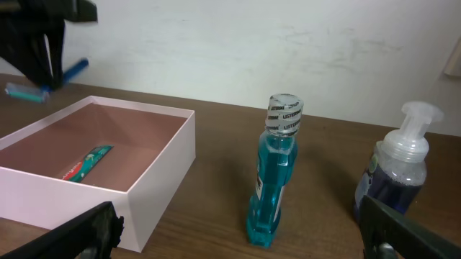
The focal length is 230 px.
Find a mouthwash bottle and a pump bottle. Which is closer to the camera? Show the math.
Mouthwash bottle: at (274, 173), depth ≈ 21.6 cm
Pump bottle: at (392, 179), depth ≈ 25.6 cm
Comparison: 21.6 < 25.6
Closer: mouthwash bottle
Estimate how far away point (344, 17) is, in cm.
49.3
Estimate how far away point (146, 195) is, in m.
0.26
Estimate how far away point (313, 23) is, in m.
0.51
